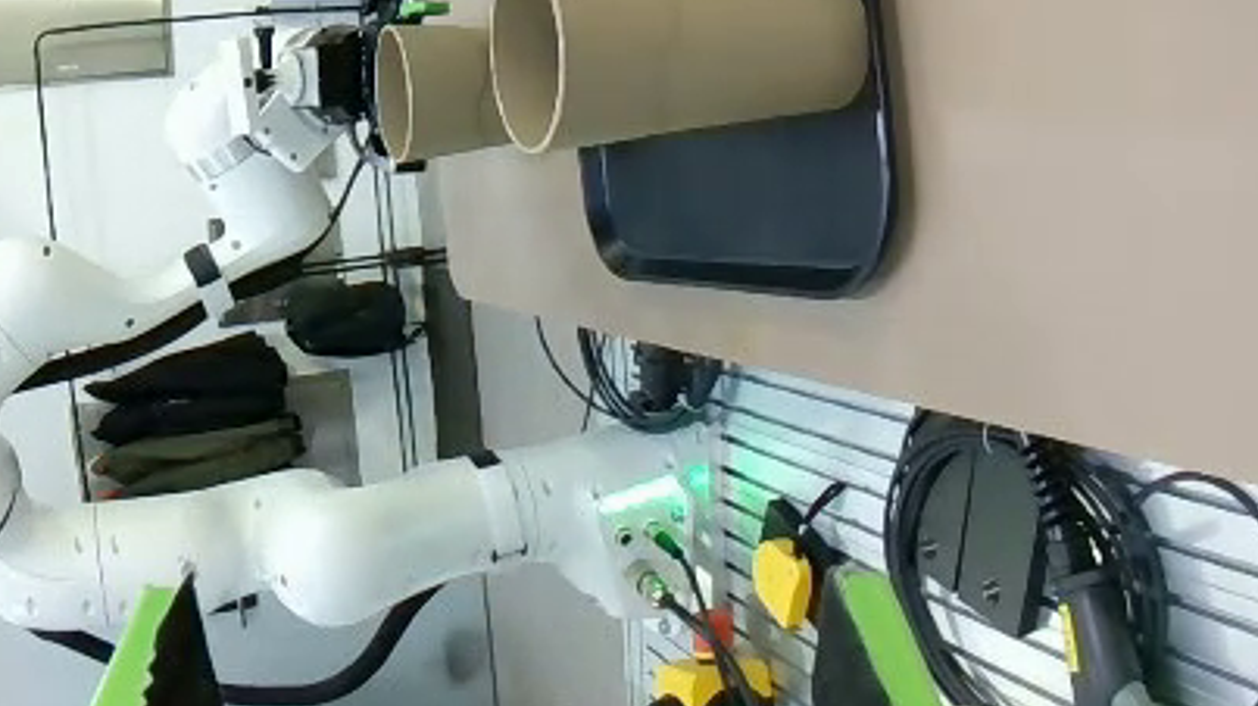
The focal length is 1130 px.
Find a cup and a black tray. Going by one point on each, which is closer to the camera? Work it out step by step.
Cup: at (613, 48), depth ~ 43.6 cm
Black tray: at (772, 204), depth ~ 58.5 cm
Depths: 43.6 < 58.5
Answer: cup
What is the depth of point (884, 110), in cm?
47.1
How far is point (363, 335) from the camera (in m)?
3.97
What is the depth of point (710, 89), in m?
0.46
